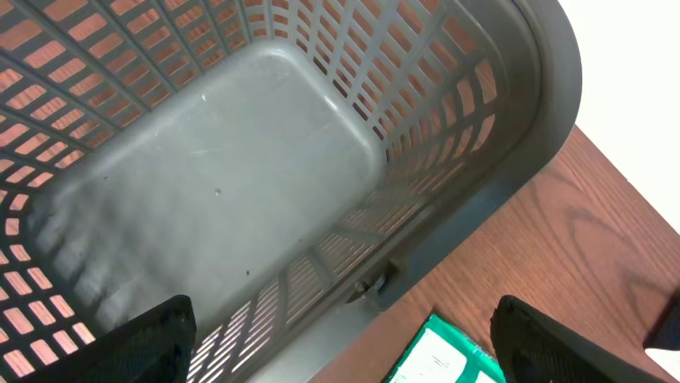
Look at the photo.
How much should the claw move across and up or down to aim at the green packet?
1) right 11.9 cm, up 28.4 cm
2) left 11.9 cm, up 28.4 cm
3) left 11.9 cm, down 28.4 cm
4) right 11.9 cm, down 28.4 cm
4
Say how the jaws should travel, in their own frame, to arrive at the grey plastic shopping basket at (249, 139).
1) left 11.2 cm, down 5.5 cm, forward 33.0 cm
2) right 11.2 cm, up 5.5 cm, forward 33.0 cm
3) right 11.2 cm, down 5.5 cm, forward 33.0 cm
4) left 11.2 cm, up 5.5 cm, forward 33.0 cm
1
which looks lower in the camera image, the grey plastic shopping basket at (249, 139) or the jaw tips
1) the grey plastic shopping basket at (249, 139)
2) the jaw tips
2
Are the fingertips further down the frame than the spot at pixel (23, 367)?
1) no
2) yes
1
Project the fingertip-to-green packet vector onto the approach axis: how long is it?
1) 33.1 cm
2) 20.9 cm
2
